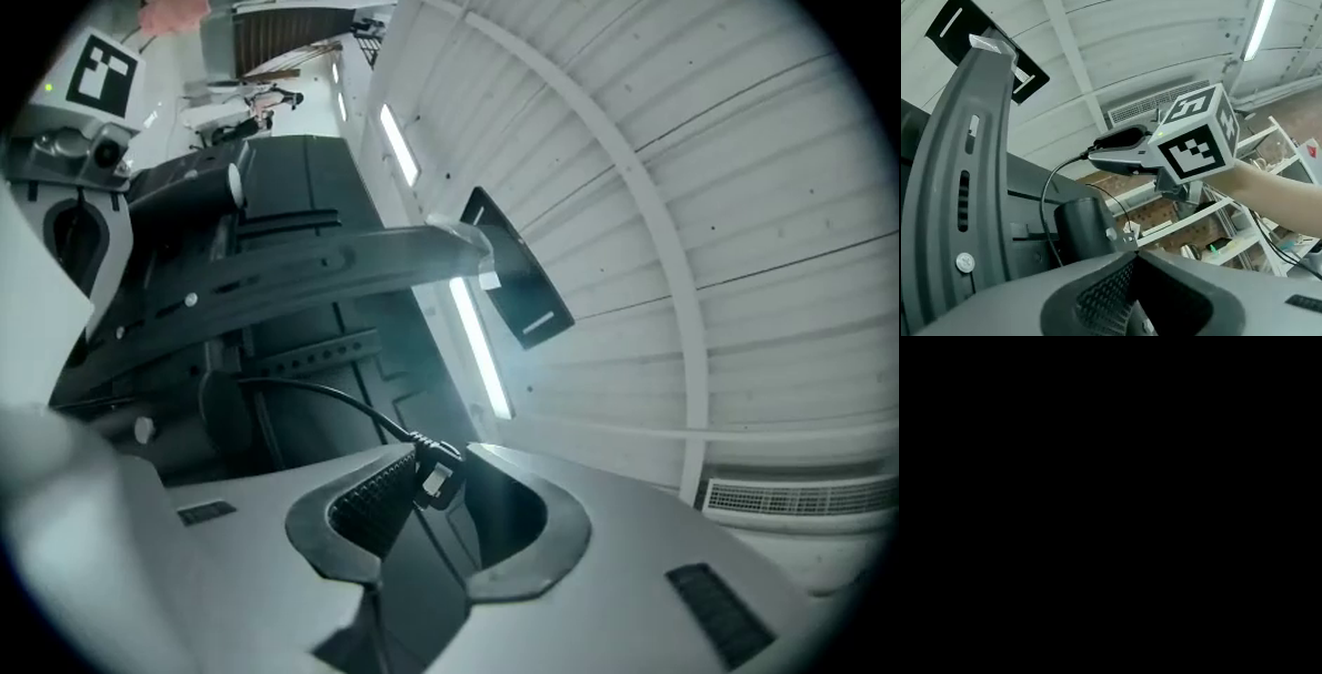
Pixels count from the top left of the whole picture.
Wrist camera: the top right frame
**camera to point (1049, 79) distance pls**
Maybe 36.7 cm.

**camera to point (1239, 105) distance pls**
Maybe 215.8 cm.

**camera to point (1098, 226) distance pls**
Maybe 15.4 cm.

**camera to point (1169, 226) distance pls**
Maybe 134.7 cm.

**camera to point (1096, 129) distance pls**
Maybe 229.5 cm.

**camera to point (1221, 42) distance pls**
Maybe 151.9 cm.

